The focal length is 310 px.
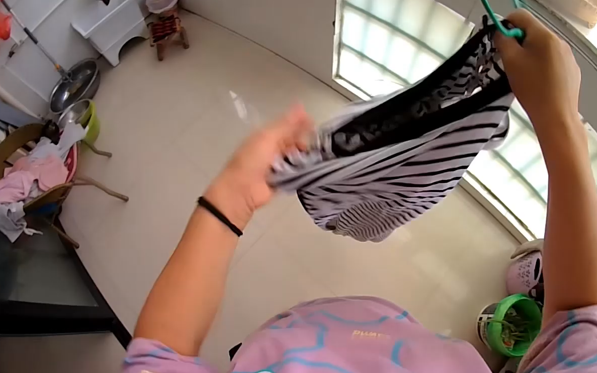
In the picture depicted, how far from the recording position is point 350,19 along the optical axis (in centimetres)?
120.8

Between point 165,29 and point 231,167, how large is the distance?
6.069ft

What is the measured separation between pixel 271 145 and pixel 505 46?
0.867 ft

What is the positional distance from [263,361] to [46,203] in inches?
56.30

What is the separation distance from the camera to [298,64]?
5.466 feet

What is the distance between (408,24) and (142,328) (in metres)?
1.250

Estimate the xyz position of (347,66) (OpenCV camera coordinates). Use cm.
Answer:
(24.0, -62.1, 148.1)

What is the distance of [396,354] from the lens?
0.242 m

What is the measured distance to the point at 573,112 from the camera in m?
0.187

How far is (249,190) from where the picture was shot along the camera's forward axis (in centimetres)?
33.5

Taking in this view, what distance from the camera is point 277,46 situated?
5.412 ft

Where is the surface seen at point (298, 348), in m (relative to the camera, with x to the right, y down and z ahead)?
(-0.001, 0.145, 0.250)

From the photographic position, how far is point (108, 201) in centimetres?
154.3

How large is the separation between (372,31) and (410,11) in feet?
0.793

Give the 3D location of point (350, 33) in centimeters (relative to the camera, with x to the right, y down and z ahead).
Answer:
(22.5, -72.3, 129.6)

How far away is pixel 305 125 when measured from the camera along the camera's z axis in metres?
0.365

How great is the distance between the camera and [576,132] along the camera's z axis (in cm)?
18.9

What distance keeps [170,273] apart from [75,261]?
1438mm
